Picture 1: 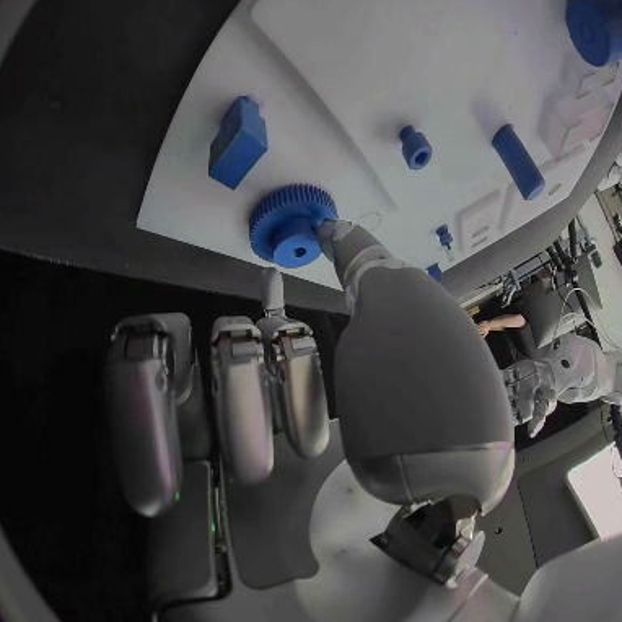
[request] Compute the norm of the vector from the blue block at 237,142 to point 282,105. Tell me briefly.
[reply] That's roughly 3.1 cm.
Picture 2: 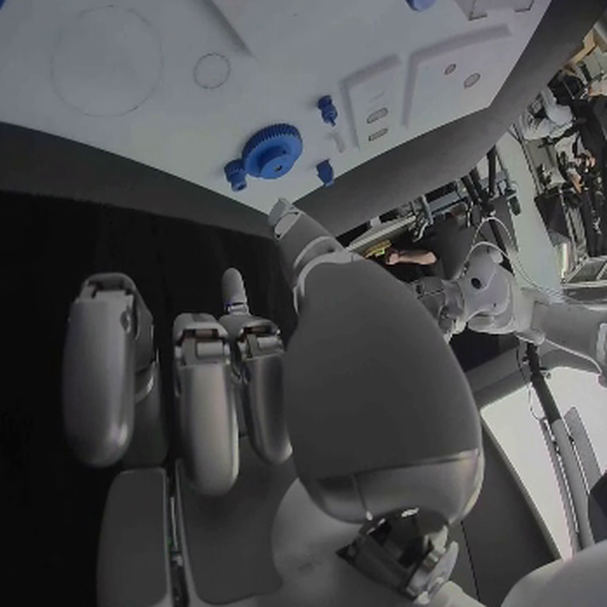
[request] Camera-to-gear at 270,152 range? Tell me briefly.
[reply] Looks like 19.2 cm.
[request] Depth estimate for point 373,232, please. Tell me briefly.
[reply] Its depth is about 167.1 cm.
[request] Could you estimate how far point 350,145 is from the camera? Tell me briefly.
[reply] I'd estimate 25.5 cm.
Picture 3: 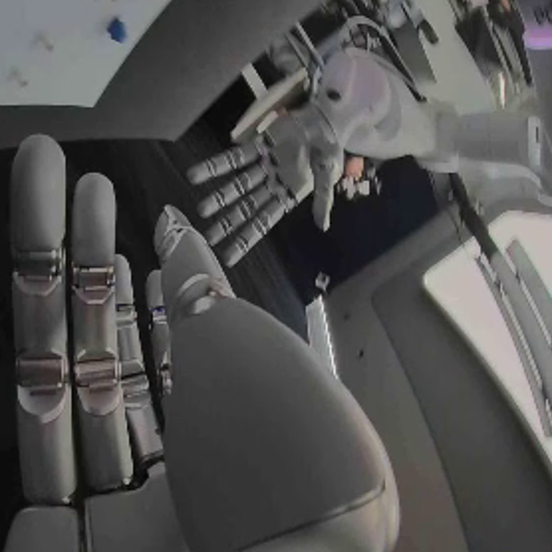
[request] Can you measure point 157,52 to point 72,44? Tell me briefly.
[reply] About 17.2 cm, straight-line.
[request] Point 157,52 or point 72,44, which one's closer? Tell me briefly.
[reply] Point 72,44 is closest.
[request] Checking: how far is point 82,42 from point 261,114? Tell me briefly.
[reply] Looks like 162.0 cm.
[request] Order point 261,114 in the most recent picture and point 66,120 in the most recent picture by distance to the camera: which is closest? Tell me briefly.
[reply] Point 66,120 in the most recent picture is nearer.
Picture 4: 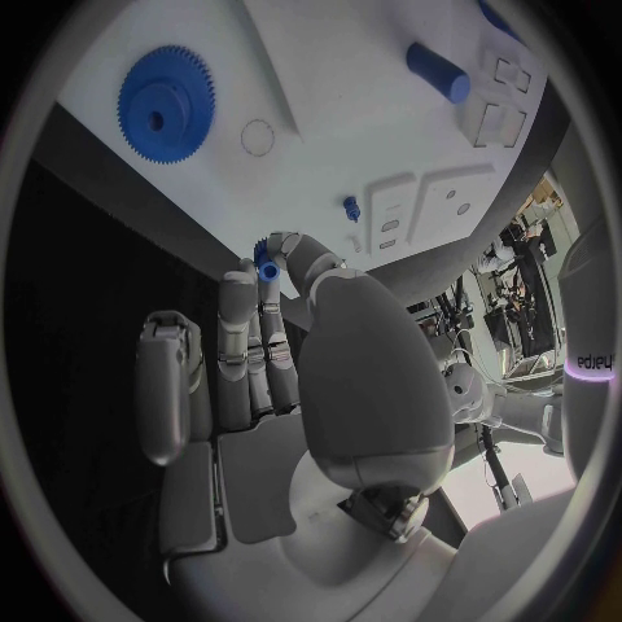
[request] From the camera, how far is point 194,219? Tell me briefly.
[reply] Depth: 13.3 cm.
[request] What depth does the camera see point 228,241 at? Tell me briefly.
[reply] Point 228,241 sits about 17.0 cm away.
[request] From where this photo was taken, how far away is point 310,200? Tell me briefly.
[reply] Roughly 15.1 cm from the viewpoint.
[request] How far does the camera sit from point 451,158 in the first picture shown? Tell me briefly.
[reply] It's 10.0 cm away.
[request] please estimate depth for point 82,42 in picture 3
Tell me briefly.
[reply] Roughly 20.5 cm from the viewpoint.
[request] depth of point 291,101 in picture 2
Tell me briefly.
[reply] Close to 16.0 cm.
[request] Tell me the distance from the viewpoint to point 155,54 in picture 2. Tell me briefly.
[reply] About 8.0 cm.
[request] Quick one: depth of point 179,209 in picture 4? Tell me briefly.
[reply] Approximately 12.2 cm.
